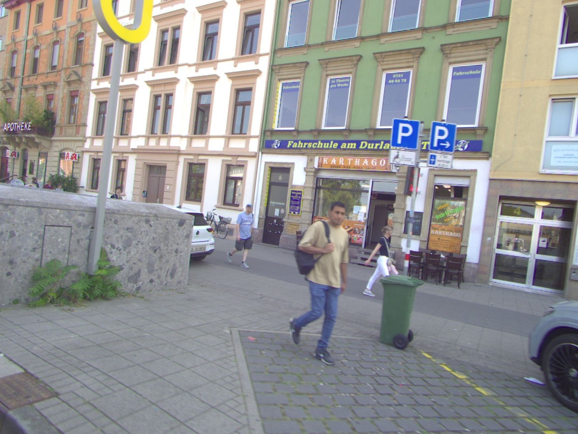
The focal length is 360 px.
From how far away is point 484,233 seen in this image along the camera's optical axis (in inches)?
439

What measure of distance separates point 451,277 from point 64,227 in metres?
10.9

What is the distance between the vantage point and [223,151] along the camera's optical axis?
17.2 metres

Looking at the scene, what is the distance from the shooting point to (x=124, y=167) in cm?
2308

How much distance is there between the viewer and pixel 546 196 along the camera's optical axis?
34.1ft

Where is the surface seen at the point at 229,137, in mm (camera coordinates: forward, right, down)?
(17108, -2783, -3587)

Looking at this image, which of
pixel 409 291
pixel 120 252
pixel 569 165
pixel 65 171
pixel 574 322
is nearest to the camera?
pixel 574 322

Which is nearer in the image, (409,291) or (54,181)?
(409,291)

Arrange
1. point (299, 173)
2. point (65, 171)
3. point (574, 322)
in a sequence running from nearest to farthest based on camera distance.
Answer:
1. point (574, 322)
2. point (299, 173)
3. point (65, 171)

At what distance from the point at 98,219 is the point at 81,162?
21765 mm

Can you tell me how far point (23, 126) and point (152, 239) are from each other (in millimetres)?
26450

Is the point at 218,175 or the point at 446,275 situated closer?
the point at 446,275

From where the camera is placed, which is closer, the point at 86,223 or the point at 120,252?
the point at 86,223

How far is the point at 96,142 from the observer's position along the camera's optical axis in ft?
75.5

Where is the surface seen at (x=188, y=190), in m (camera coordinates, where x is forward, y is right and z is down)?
(18.75, -5.22, -1.34)

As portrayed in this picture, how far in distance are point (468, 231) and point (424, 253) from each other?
1.55 meters

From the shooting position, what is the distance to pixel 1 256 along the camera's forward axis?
13.6 feet

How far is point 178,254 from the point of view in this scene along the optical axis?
634 cm

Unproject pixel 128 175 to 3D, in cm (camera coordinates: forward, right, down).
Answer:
(2103, -925, -231)

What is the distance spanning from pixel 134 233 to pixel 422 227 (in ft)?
31.8

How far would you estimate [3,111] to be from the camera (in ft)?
87.7

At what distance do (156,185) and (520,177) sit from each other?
1714 cm

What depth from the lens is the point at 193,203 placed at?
18190mm
